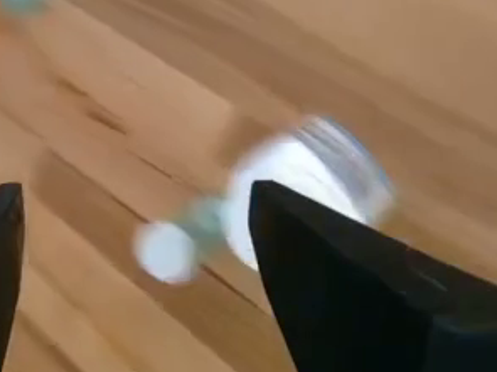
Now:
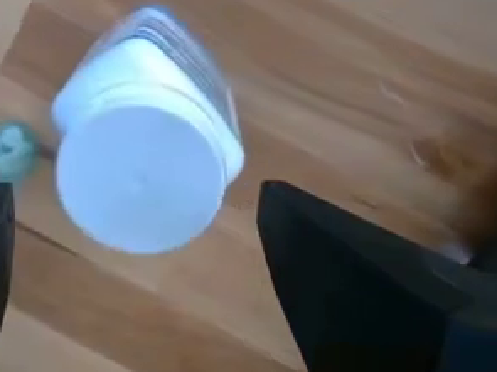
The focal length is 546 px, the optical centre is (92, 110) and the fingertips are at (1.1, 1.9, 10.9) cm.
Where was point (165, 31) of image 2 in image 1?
[324, 135]
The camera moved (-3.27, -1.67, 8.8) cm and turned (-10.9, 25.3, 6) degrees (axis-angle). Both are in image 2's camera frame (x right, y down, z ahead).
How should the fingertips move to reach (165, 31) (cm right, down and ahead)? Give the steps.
Same point in image 1: (324, 135)
Lens distortion: small
With the camera's turn undone = (324, 135) rotated by (10.9, -25.3, -6) degrees = (67, 21)
Disparity in x = 67 − 165 = -98 px
Pixels from centre = 67 − 92 = -25 px
Depth = (focal length × move right − pixels from centre × move ahead) / disparity = (546 × (-3.27) − (-25) × 8.8) / (-98) = (-1785.42 − (-220)) / (-98) = -1565.42 / (-98) = 16.0 cm
Right of the camera = (x − centre x) × depth / focal length = (165 − 92) × 16.0 / 546 = 2.1 cm
Down from the camera = (y − centre y) × depth / focal length = (31 − 110) × 16.0 / 546 = -2.3 cm
Offset = (right, down, depth) − fingertips = (2.1, -2.3, 16.0) − (1.1, 1.9, 10.9) = (1.0, -4.2, 5.1) cm
Between the fingers? no
